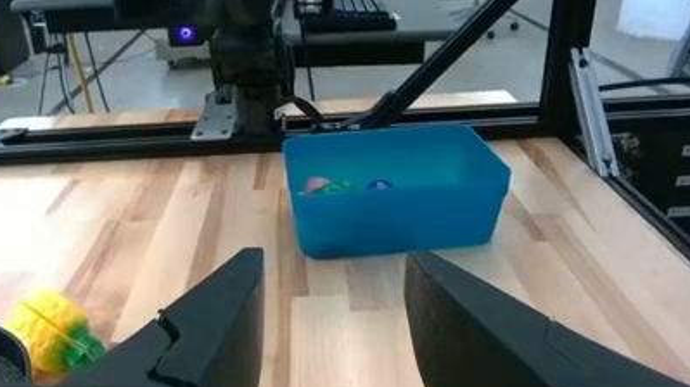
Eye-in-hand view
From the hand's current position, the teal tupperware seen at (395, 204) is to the right.
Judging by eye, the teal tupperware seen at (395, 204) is 0.539 m from the camera.
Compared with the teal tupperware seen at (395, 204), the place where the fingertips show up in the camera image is lower.
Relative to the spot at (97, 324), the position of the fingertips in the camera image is higher.
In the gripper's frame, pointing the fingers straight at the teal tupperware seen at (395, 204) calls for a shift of 0.094 m to the right and 0.156 m down.
